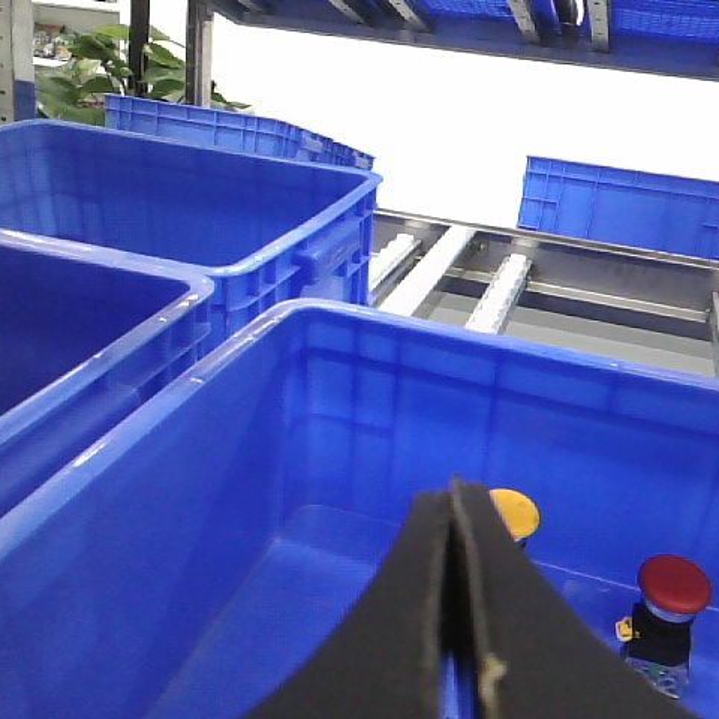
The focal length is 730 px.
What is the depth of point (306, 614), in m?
0.435
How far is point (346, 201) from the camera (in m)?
0.640
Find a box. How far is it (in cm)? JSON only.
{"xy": [187, 560], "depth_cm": 38.0}
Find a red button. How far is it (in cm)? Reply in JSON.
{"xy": [673, 583], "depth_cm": 38.3}
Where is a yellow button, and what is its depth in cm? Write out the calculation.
Position in the image: (520, 513)
Endpoints: (506, 488), (531, 534)
Apparent span = √((531 − 506)² + (534 − 488)²) = 52 px
Physical span ≈ 3.1 cm
Distance = focal length × physical span / apparent span = 730 × 3.1 / 52 = 43.5 cm
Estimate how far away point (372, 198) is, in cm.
70.1
